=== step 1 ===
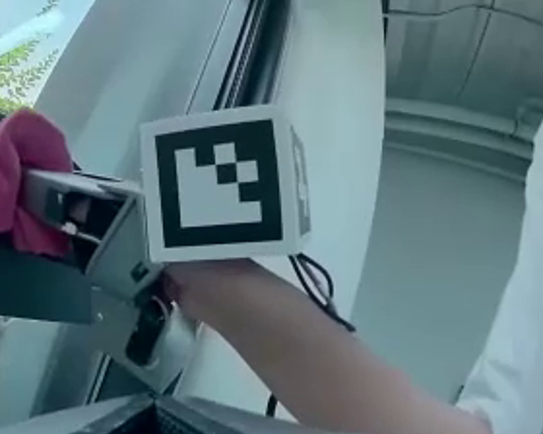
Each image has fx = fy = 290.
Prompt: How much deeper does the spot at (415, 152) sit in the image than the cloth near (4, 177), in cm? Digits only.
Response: 212.1

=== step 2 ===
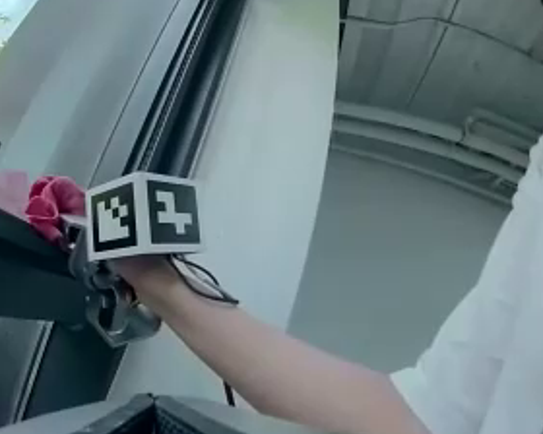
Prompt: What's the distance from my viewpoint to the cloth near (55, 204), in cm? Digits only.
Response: 26.6

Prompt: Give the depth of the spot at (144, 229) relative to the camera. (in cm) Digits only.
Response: 19.9

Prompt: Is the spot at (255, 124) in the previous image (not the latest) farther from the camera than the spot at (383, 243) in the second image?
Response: no

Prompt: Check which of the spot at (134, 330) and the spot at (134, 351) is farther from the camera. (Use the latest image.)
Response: spot at (134, 351)

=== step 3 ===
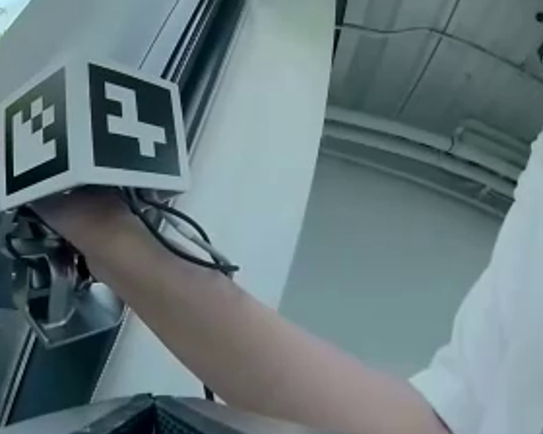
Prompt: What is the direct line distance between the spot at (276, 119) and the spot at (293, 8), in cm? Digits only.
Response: 36.3

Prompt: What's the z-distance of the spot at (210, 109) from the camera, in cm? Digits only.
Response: 56.2

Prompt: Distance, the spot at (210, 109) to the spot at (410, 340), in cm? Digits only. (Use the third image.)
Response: 205.2

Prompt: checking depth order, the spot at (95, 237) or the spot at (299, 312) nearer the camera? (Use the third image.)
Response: spot at (95, 237)

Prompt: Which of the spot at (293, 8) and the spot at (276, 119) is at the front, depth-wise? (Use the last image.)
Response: spot at (276, 119)

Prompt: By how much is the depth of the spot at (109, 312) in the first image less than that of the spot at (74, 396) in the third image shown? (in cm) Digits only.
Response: 18.2

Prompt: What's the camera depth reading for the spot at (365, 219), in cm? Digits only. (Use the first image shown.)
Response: 50.3

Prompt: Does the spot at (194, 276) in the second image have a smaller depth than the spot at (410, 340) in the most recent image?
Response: yes

